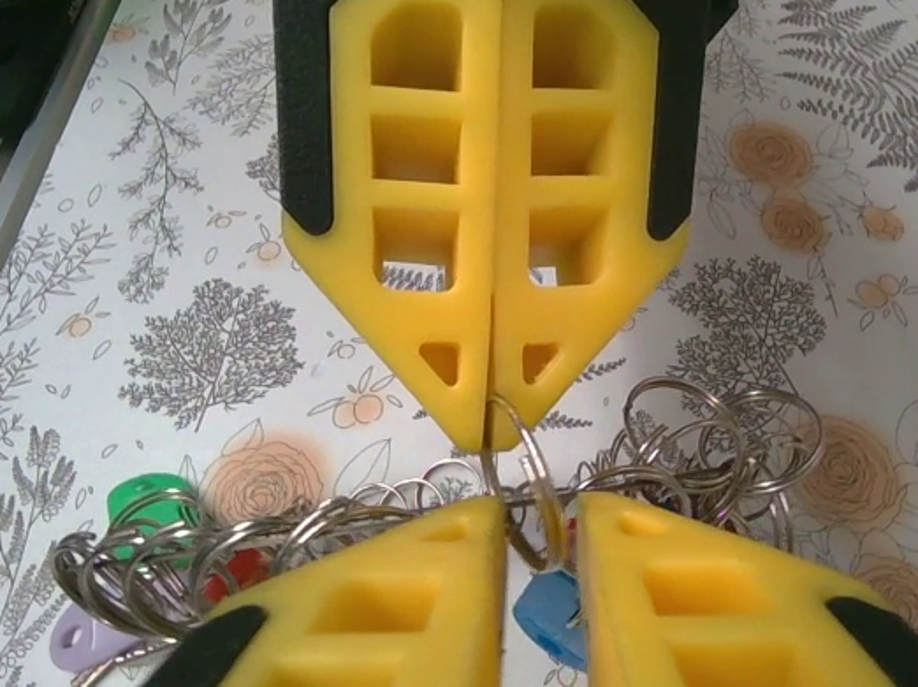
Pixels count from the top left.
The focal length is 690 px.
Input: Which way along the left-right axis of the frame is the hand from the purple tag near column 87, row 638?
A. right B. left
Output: A.
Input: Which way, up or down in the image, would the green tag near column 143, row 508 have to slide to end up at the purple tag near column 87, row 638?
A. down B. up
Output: A.
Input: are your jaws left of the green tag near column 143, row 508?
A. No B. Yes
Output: A.
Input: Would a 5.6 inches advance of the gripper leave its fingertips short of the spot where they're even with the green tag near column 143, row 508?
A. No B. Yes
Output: A.
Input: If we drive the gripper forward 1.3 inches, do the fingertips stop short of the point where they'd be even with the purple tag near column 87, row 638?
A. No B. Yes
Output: B.
